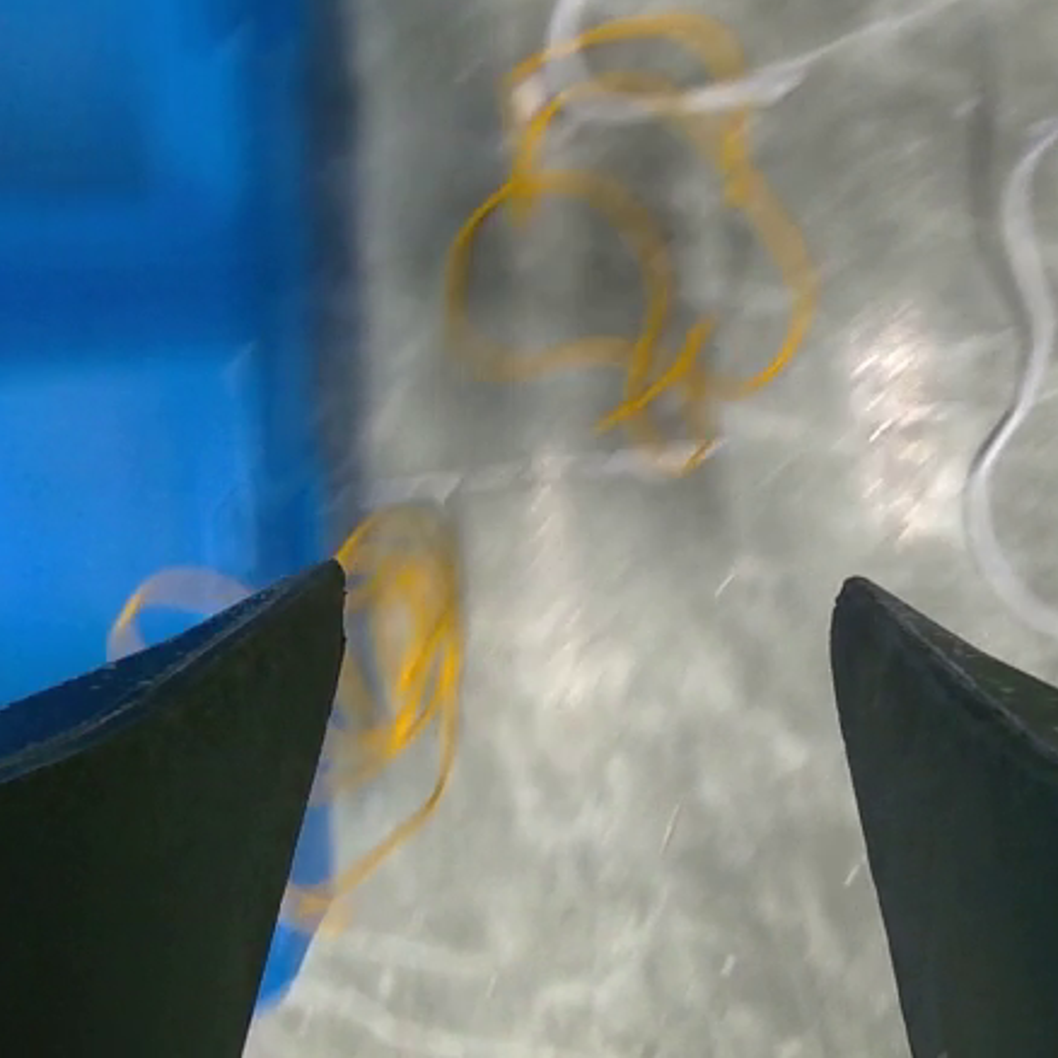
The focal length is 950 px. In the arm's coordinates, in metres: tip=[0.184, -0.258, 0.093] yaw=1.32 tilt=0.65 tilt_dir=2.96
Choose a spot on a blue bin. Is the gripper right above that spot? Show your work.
Blue bin: pixel (83, 332)
Spot straight below the gripper: (623, 478)
Offset right in the picture ≈ -0.079 m
Offset up in the picture ≈ 0.041 m
Picture right, in the arm's axes = (cos(yaw), sin(yaw)) = (cos(1.32), sin(1.32)) = (0.248, 0.969)
Picture up, in the arm's axes = (-sin(yaw), cos(yaw)) = (-0.969, 0.248)
Move = offset right × picture right + offset up × picture up = -0.079 × (0.248, 0.969) + 0.041 × (-0.969, 0.248) = (-0.059, -0.066) m
Goal = tip + move = (0.184, -0.258) + (-0.059, -0.066) = (0.125, -0.324) m
Length of the move = √((-0.059)² + (-0.066)²) = 0.089 m
Lined up (within 0.02 m)? 0.089 ≥ 0.02, so no
